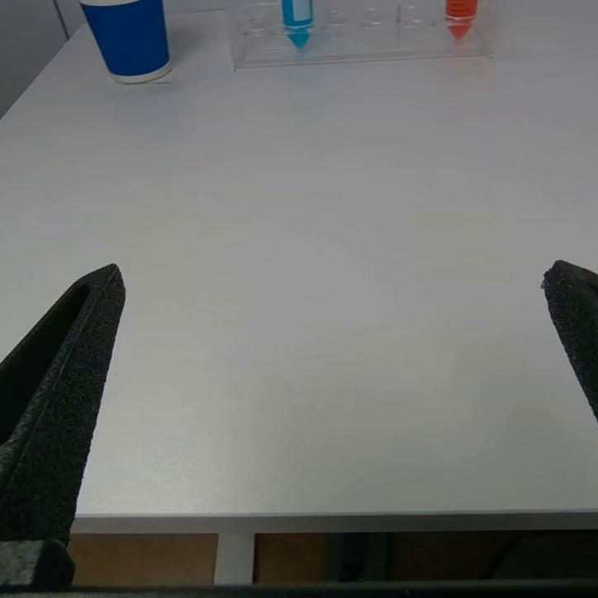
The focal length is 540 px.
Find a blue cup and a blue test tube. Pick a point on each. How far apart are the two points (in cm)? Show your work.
Blue cup: at (128, 26), depth ≈ 46.2 cm
Blue test tube: at (298, 27), depth ≈ 50.7 cm
Gap across the image ≈ 14.9 cm
Depth gap = 50.7 − 46.2 = 4.5 cm
Distance = √(gap across the image² + depth gap²) = √(14.9² + 4.5²) = 15.6 cm
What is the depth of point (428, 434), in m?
0.237
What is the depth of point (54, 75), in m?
0.533
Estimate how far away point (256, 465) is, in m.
0.232
